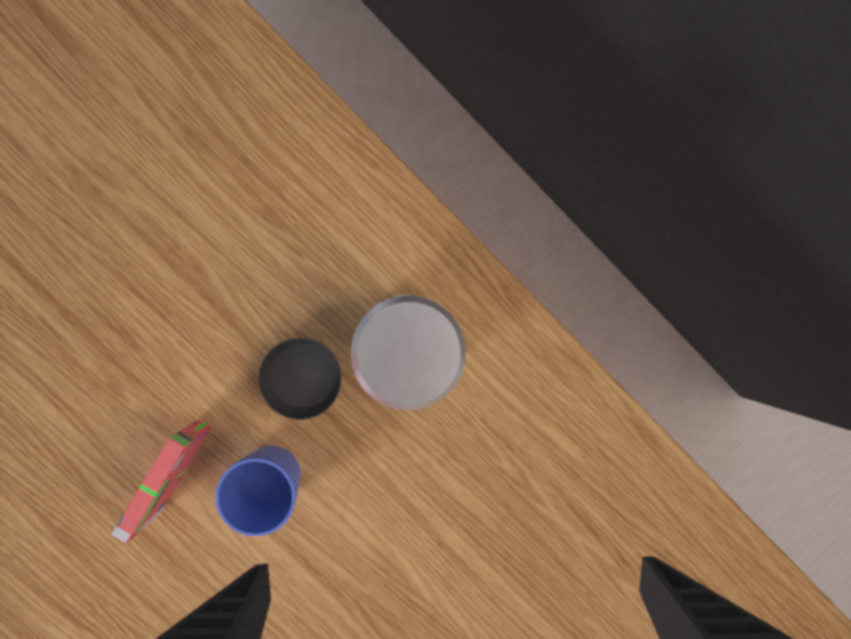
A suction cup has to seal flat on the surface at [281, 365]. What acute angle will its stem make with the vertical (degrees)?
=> 1
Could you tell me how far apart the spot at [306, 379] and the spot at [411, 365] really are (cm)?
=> 13.6
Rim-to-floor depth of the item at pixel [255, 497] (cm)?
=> 5.5
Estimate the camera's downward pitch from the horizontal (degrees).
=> 86
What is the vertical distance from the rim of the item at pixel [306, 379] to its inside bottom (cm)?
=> 1.7
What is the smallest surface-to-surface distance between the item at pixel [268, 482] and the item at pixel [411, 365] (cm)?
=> 8.9
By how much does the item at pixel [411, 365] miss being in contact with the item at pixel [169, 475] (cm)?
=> 13.5
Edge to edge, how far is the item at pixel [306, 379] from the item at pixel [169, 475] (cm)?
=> 5.3
